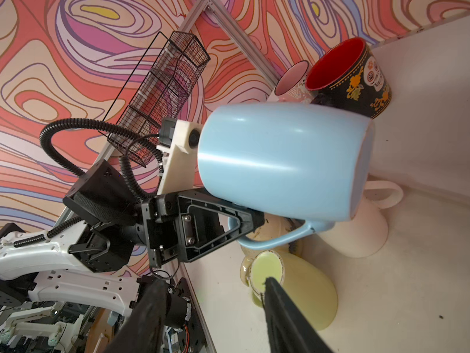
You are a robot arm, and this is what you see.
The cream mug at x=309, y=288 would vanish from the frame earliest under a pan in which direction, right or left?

Left.

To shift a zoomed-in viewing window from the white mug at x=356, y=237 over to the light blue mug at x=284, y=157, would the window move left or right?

Left.

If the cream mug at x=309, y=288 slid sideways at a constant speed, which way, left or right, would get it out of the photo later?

Left.

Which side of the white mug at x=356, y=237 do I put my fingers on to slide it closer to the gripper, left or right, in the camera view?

Right.

